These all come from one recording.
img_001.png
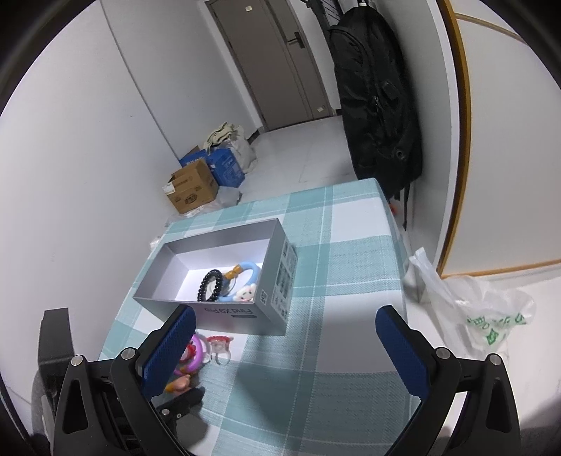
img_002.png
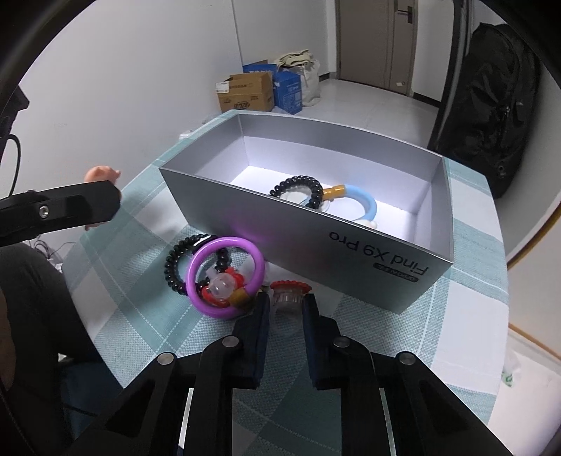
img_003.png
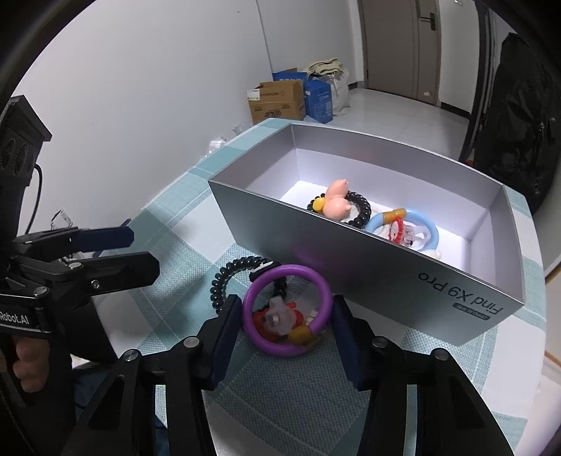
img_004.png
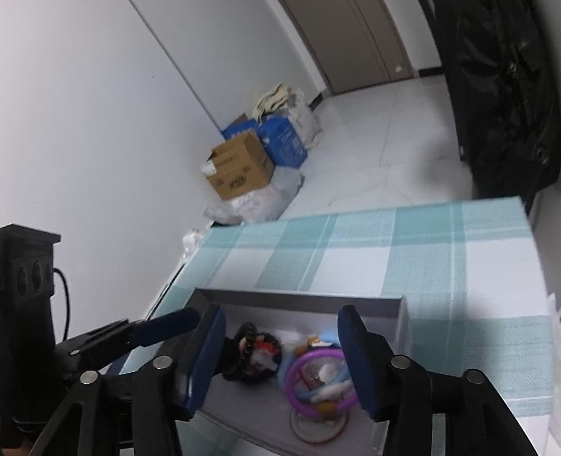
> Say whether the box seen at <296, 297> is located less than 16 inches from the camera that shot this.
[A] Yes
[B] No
[A] Yes
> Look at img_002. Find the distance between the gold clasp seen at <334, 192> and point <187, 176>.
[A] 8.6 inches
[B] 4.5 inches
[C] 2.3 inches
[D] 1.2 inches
[B] 4.5 inches
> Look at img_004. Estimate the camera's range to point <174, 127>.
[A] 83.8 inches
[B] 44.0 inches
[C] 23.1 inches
[B] 44.0 inches
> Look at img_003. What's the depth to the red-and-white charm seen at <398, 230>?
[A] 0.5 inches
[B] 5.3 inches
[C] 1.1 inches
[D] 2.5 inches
[B] 5.3 inches
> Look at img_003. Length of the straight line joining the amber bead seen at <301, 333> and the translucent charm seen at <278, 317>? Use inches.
0.6 inches.
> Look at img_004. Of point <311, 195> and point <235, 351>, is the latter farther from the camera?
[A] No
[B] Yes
[A] No
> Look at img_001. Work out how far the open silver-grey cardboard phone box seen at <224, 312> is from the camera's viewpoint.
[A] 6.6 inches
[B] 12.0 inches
[A] 6.6 inches
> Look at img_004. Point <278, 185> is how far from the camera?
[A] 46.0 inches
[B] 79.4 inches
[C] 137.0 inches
[A] 46.0 inches
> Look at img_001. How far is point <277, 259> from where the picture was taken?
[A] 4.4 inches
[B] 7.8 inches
[B] 7.8 inches
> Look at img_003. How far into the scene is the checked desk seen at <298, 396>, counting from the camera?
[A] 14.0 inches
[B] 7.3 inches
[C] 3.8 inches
[C] 3.8 inches
